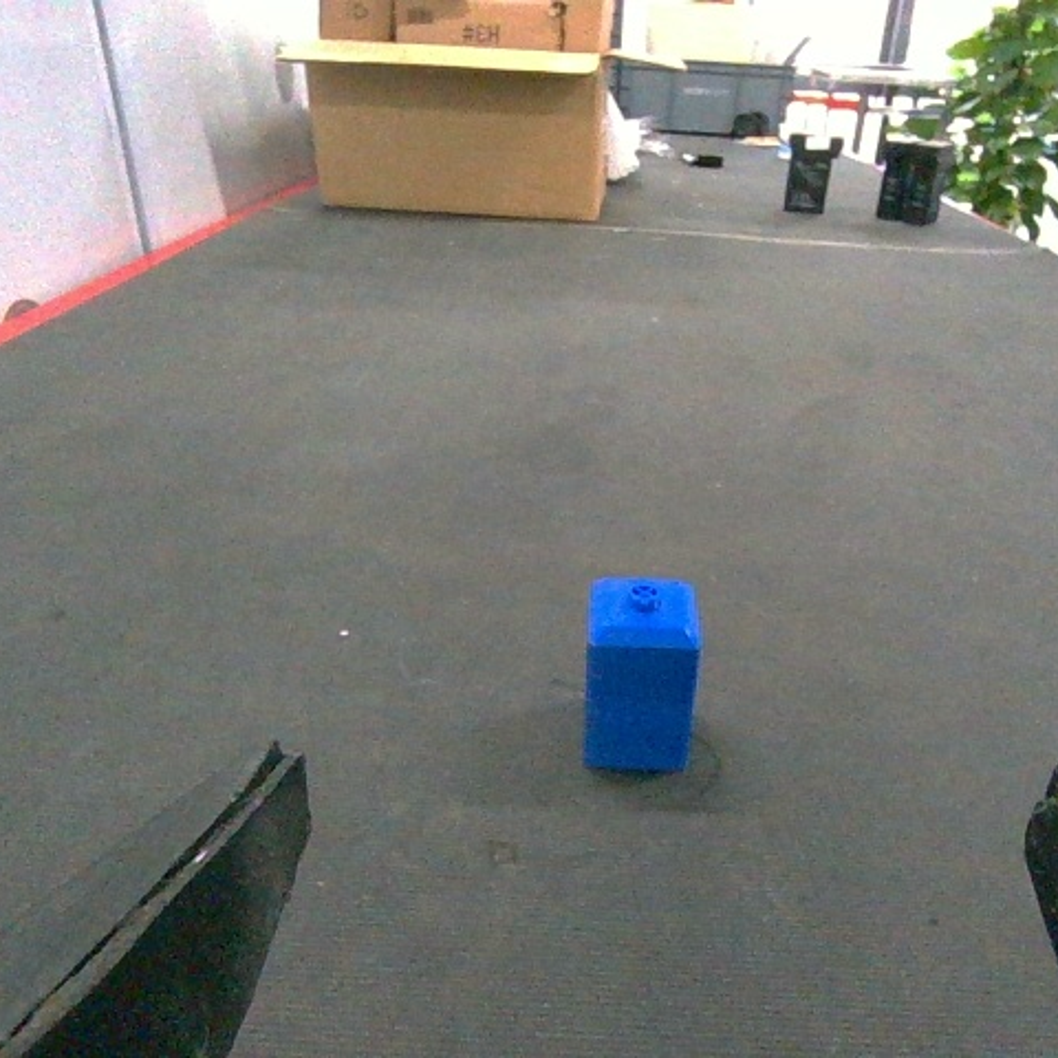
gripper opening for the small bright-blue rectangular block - 45 millimeters
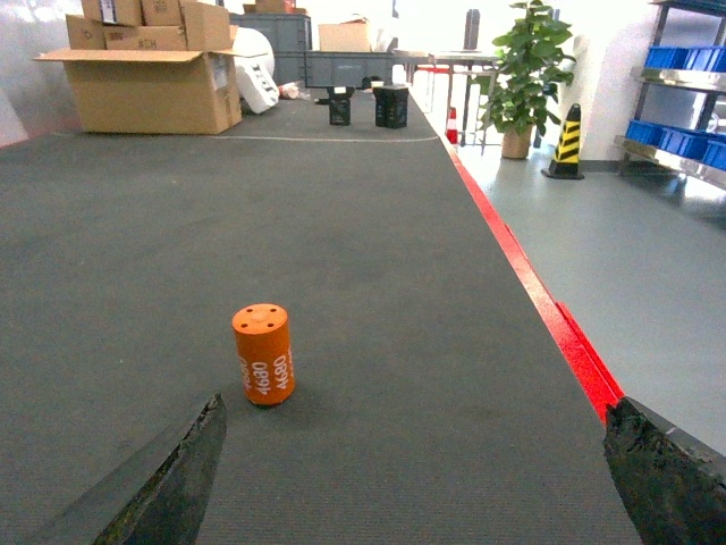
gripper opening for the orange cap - 41 millimeters
